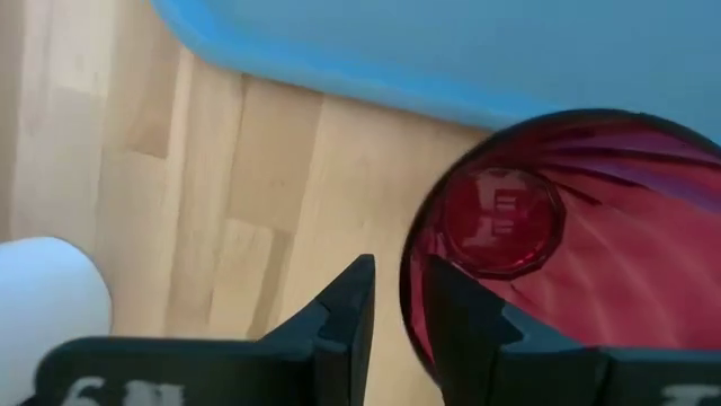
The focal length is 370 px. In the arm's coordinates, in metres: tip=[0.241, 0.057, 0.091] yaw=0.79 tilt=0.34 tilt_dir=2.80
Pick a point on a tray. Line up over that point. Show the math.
Tray: at (473, 51)
Going straight down, the gripper lands at: (408, 232)
Offset right in the image ~ 0.034 m
Offset up in the image ~ 0.096 m
Image right, in the arm's axes = (cos(yaw), sin(yaw)) = (cos(0.79), sin(0.79)) = (0.704, 0.710)
Image up, in the arm's axes = (-sin(yaw), cos(yaw)) = (-0.710, 0.704)
Move = offset right * image right + offset up * image up = 0.034 * (0.704, 0.710) + 0.096 * (-0.710, 0.704) = (-0.044, 0.092) m
Target = tip + move = (0.241, 0.057) + (-0.044, 0.092) = (0.197, 0.149) m
Length of the move = sqrt((-0.044)**2 + 0.092**2) = 0.102 m
Lined up before moving (within 0.02 m)? 0.102 >= 0.02, so no
